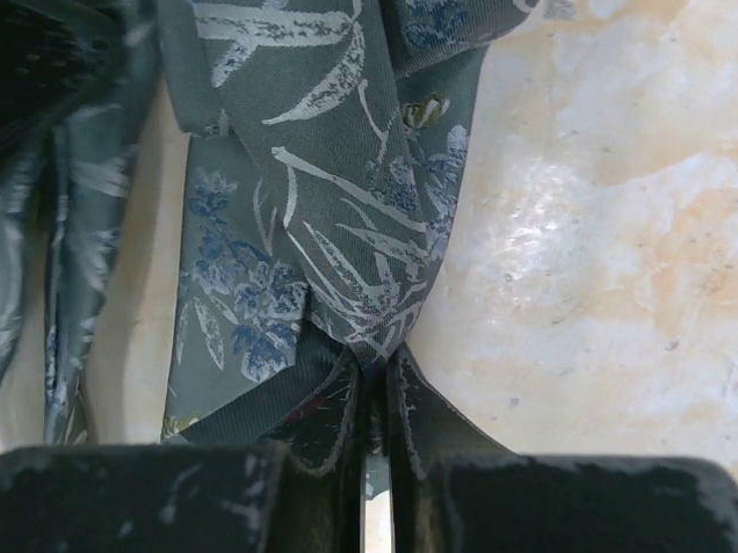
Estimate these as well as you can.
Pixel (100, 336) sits 6.2 in from the camera.
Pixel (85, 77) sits 4.4 in from the camera.
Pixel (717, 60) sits 4.8 in from the camera.
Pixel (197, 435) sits 5.7 in from the camera.
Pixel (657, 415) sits 6.0 in from the camera.
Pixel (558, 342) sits 5.8 in from the camera.
